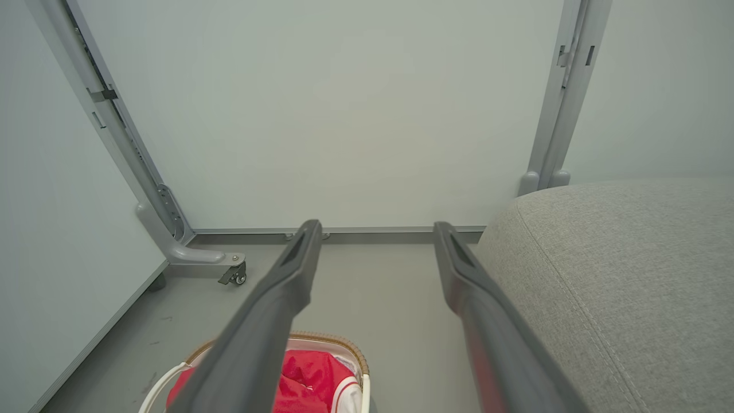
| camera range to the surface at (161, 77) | 60.7 cm |
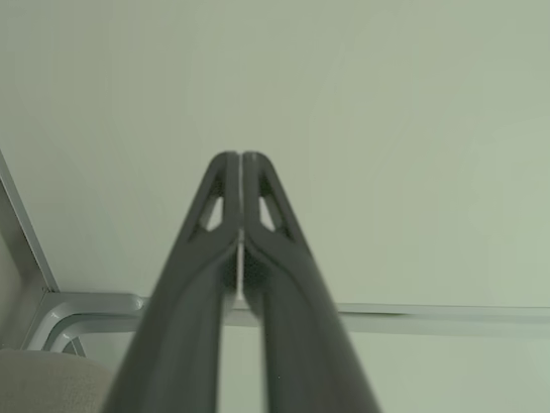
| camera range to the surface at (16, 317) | 89.5 cm |
